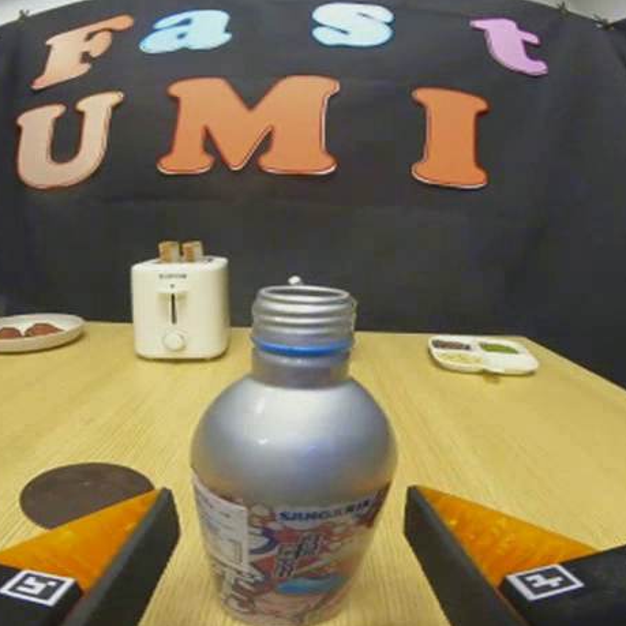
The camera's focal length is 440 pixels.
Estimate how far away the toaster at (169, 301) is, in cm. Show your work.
True span ≈ 14.4 cm
Edges: (132, 302), (228, 300)
Apparent span = sqrt((228 - 132)^2 + (302 - 300)^2) = 96 px
Distance from the camera = focal length * true span / apparent span = 440 * 14.4 / 96 = 66.0 cm
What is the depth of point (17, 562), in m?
0.08
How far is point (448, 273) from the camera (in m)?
0.85
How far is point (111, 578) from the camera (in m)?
0.08
